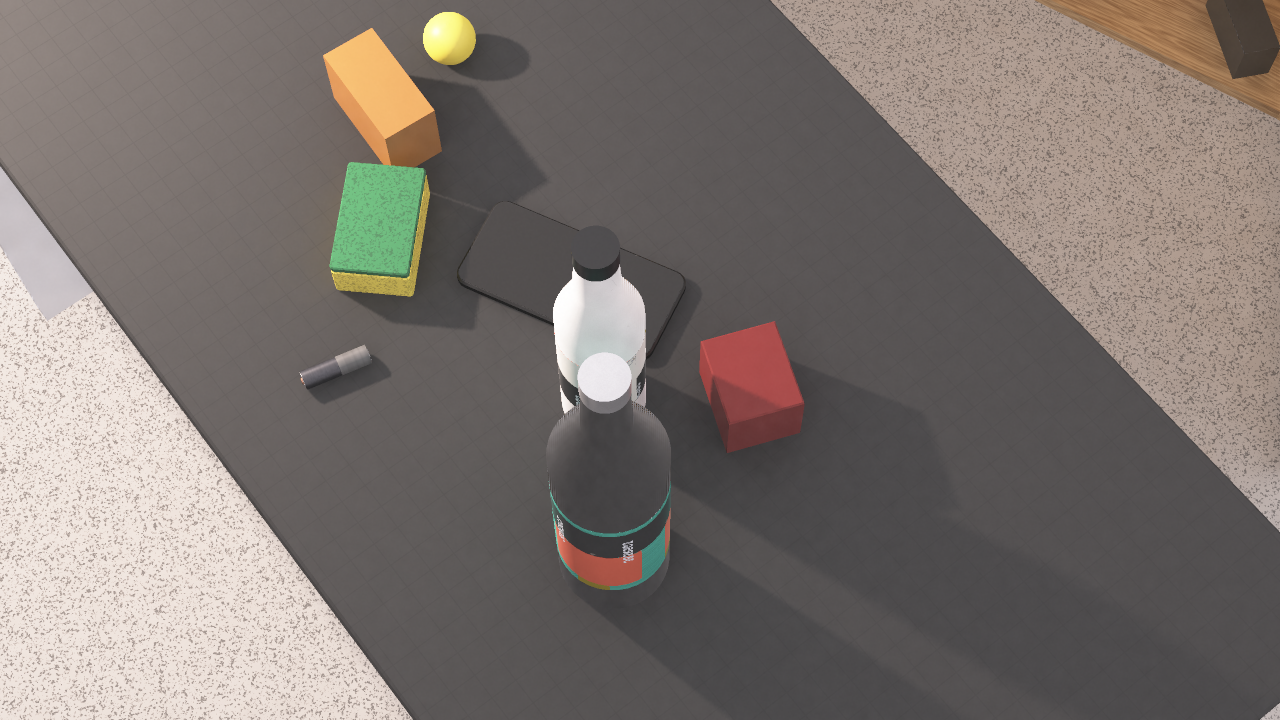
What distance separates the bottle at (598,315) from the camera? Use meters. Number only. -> 1.33
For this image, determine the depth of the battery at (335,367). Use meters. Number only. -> 1.49
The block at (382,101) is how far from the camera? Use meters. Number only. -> 1.53
